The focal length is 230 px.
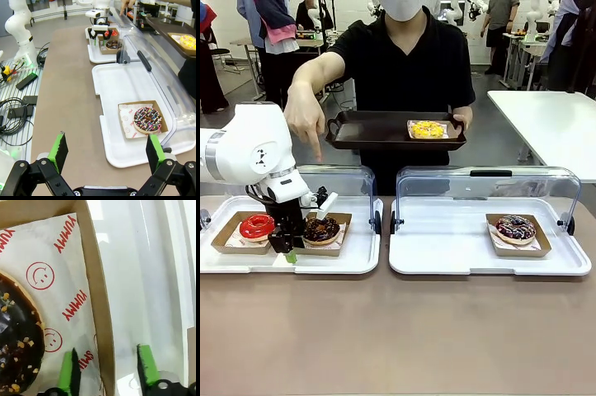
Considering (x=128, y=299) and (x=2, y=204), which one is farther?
(x=128, y=299)

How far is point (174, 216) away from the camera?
11.9 centimetres

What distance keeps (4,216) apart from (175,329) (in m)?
0.123

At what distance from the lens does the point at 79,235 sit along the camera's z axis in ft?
0.426

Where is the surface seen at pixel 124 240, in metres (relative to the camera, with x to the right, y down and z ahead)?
(0.016, -0.033, 0.133)

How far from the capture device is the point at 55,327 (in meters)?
0.145

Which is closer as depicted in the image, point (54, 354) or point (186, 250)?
point (186, 250)

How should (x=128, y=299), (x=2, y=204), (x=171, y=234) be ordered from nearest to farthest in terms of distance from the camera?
(x=2, y=204), (x=171, y=234), (x=128, y=299)

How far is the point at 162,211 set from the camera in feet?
0.399

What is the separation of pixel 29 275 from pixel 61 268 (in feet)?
0.065

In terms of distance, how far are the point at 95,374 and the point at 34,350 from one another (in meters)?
0.052

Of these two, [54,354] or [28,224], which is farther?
[54,354]

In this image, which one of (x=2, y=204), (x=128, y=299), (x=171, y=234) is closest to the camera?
(x=2, y=204)

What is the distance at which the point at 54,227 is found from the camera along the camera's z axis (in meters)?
0.128

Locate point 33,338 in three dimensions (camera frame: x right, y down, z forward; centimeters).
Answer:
(-3.5, 2.2, 12.1)

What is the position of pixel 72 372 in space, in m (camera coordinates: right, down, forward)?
(-0.014, 0.041, 0.123)

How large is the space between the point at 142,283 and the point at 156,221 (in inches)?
1.51

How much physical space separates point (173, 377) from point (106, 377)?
0.163 ft

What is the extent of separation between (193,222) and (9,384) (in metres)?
0.139

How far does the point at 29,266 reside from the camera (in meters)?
0.132

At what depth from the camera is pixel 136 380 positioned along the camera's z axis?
0.161 m

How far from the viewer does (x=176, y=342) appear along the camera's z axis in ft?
0.480

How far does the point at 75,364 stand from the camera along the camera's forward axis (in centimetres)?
13.5
